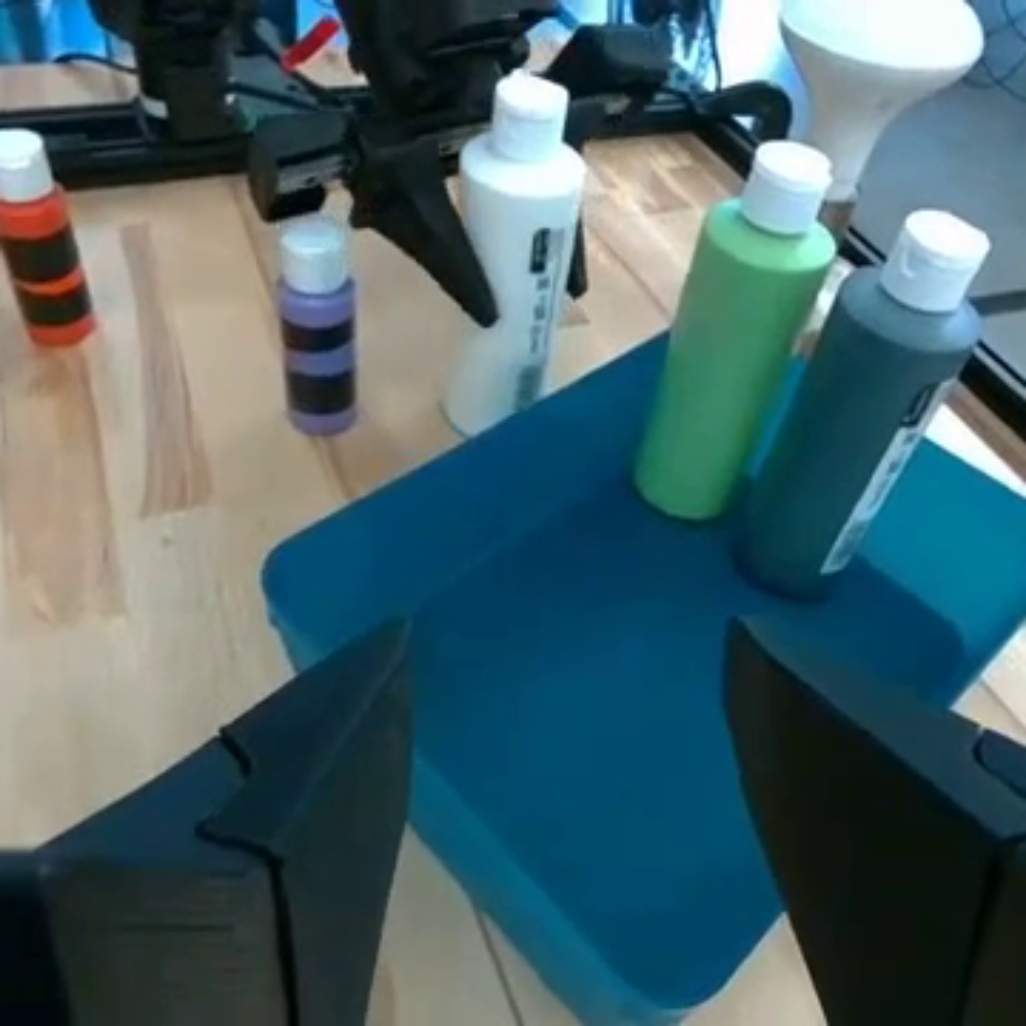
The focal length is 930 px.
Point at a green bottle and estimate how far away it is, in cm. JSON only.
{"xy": [765, 255], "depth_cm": 32.7}
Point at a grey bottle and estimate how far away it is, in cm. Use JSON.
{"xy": [902, 329], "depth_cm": 30.6}
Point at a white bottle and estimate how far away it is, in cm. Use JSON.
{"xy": [517, 169], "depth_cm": 35.9}
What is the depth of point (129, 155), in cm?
56.2
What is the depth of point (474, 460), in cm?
35.4
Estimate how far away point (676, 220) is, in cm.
61.2
